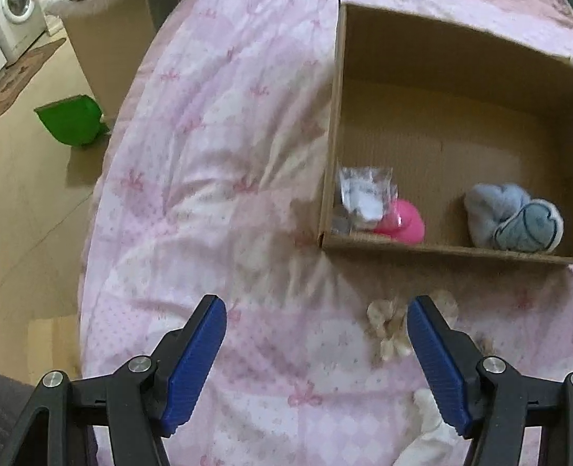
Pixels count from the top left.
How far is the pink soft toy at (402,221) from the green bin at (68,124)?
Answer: Between the pink soft toy at (402,221) and the green bin at (68,124), the distance is 1.13 m.
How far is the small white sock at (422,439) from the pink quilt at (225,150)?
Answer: Between the small white sock at (422,439) and the pink quilt at (225,150), the distance is 0.31 m.
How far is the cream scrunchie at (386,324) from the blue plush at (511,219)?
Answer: Between the cream scrunchie at (386,324) and the blue plush at (511,219), the distance is 0.14 m.
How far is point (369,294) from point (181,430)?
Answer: Between point (369,294) and point (181,430), the distance is 0.18 m.
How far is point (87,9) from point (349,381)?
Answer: Between point (87,9) and point (349,381), the distance is 0.87 m.
